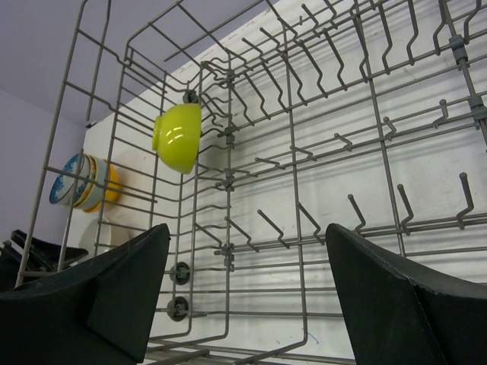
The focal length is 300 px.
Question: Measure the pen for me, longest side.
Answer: Can't see any pen.

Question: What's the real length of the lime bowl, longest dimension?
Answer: About 3.8 inches.

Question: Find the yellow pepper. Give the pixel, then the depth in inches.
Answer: Not in view.

